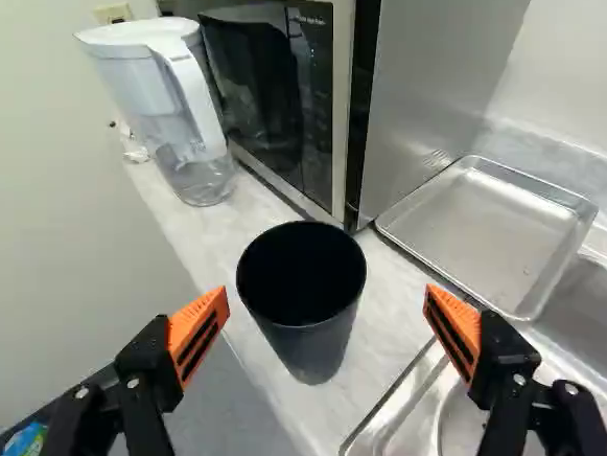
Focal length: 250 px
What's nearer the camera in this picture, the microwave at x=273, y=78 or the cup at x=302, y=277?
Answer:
cup
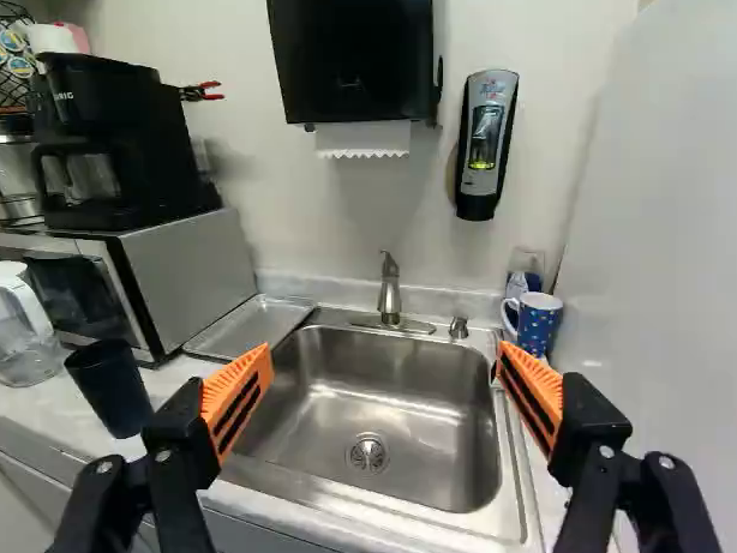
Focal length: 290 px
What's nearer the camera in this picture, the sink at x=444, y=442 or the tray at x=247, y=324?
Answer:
sink
